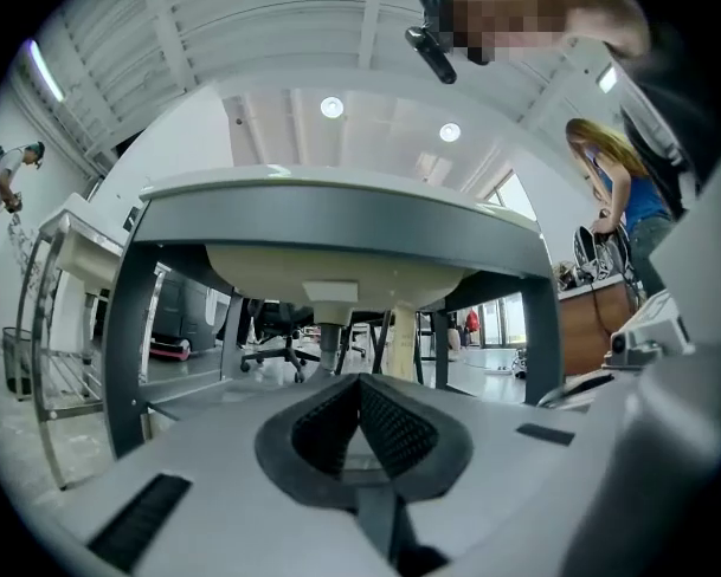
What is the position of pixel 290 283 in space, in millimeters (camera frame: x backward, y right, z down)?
(-260, -106, -8)

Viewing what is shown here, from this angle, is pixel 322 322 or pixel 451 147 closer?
pixel 322 322

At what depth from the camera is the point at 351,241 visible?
17.4 cm

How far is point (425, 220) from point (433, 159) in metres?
5.973

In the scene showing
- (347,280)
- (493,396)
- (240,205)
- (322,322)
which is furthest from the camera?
(493,396)

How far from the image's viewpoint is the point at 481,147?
3.449 metres

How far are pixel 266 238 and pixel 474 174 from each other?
6214 millimetres

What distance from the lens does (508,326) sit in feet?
12.208

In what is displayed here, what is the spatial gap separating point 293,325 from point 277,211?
977 millimetres

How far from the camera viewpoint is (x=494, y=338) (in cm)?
412.3

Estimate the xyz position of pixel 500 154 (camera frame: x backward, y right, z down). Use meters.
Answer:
(-3.313, 3.674, -3.531)

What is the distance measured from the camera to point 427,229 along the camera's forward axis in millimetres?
188

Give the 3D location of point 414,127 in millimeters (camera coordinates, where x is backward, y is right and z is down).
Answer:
(-3564, 1408, -4164)

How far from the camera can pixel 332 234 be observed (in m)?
0.173

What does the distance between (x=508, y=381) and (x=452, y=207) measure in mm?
1337

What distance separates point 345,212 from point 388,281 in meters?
0.120

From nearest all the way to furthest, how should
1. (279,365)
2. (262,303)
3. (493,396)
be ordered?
1. (493,396)
2. (262,303)
3. (279,365)

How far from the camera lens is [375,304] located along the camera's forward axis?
0.323 meters

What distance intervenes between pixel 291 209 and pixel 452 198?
200mm

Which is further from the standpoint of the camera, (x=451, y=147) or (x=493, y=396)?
(x=451, y=147)

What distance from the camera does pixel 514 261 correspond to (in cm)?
19.6

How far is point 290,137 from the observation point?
14.266 ft

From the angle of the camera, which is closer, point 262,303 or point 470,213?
point 470,213
